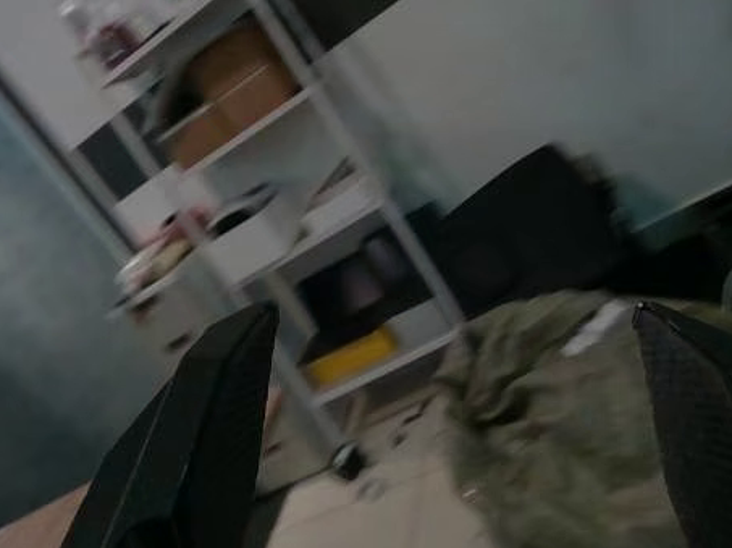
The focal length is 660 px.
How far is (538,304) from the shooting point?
96.9 centimetres

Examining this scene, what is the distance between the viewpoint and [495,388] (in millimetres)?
951

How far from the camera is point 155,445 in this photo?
0.07 metres

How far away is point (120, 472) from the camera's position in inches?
2.86

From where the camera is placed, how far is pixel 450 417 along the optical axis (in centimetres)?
95.8

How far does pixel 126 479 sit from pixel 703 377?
72mm

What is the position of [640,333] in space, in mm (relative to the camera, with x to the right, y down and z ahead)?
(45, 10, 107)

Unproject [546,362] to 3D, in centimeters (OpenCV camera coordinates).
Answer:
(25.6, 12.6, 93.2)

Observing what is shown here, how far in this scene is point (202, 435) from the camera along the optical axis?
0.08 meters

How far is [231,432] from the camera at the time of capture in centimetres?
8.5

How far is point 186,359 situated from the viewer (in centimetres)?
8.8

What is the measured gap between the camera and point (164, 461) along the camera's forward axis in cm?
7.3

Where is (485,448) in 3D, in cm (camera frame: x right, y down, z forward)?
(16.9, 24.6, 93.8)
